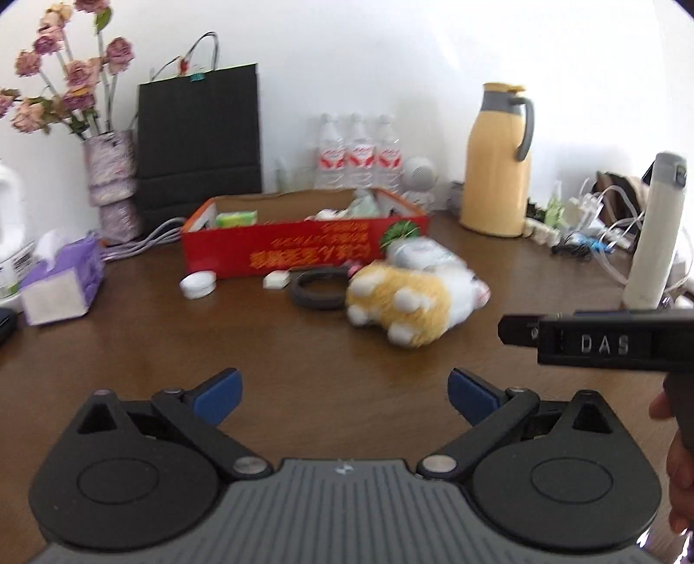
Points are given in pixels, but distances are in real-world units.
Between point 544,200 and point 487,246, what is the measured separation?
497 millimetres

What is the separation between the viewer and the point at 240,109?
1.661 feet

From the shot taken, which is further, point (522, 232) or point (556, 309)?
point (522, 232)

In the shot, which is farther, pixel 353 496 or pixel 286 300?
pixel 286 300

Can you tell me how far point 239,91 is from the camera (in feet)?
1.613

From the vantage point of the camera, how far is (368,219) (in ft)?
1.337

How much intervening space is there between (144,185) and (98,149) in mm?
137

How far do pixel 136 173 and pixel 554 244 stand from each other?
2.851 feet

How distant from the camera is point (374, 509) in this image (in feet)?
0.155

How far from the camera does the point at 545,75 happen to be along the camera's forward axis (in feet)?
2.147

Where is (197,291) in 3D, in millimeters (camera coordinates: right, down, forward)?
(-179, 2, 361)

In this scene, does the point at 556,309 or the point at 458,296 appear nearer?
the point at 458,296

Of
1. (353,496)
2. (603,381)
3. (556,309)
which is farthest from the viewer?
(556,309)

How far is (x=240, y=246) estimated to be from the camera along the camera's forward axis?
38.8cm

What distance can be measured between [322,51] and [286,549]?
776 millimetres

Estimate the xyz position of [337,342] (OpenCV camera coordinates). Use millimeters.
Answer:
(-8, 47, 293)

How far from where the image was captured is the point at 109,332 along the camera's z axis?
0.957ft

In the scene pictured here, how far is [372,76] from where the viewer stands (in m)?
0.615

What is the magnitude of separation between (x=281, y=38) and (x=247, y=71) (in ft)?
0.539

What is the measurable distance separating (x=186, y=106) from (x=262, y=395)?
21.72 inches

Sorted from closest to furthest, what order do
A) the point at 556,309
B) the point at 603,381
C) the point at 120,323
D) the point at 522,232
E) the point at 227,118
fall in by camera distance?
the point at 603,381 < the point at 120,323 < the point at 556,309 < the point at 227,118 < the point at 522,232

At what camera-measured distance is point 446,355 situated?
0.275 m

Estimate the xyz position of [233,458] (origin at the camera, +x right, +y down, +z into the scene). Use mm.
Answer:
(-25, 37, 62)
